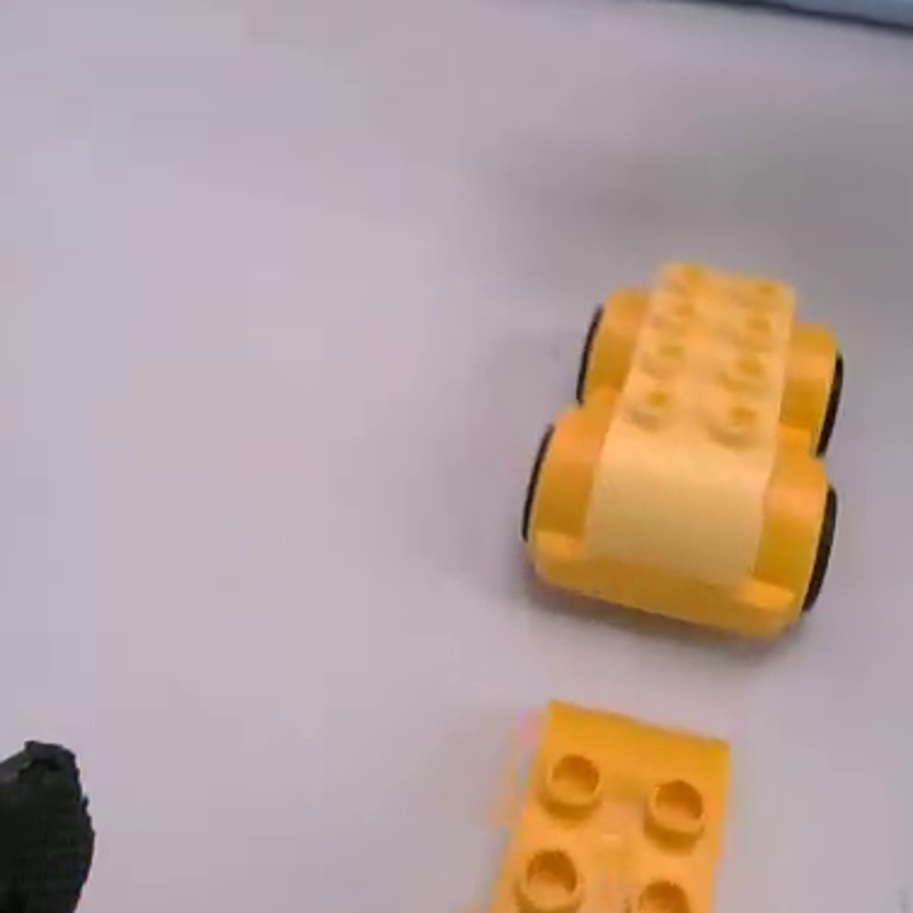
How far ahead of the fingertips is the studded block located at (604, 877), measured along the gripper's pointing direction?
2.6cm.
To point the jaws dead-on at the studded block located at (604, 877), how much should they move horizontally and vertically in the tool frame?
Right by 0.9cm / down by 4.4cm.
